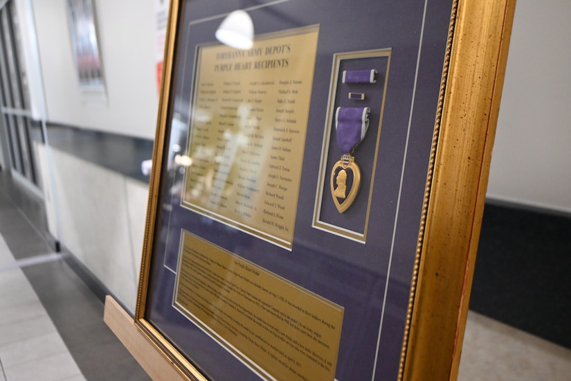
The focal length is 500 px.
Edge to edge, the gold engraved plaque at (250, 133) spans 10.9 cm.
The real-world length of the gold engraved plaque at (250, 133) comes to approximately 18.4 cm.
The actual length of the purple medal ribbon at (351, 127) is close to 3.6 cm.
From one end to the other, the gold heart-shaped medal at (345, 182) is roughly 4.5 cm.
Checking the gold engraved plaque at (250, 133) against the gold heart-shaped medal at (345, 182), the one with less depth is the gold heart-shaped medal.
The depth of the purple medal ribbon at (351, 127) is 38.4 cm.
